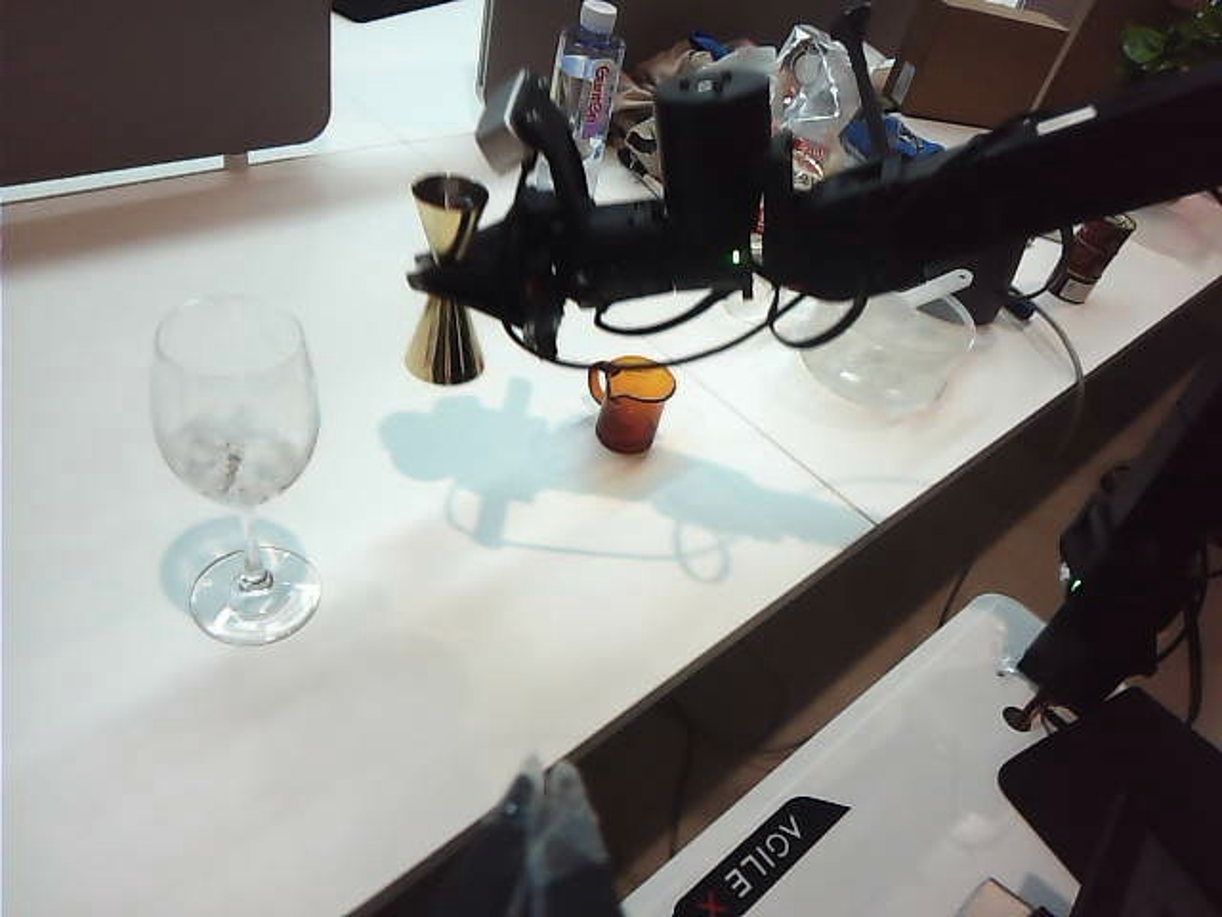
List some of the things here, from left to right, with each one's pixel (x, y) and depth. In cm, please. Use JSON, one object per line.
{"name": "clear wine glass", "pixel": [235, 411], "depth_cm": 40.9}
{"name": "amber glass cup", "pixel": [632, 392], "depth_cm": 69.0}
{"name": "cardboard box", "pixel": [961, 62], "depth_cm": 143.2}
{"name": "green plant", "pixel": [1196, 39], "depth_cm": 136.6}

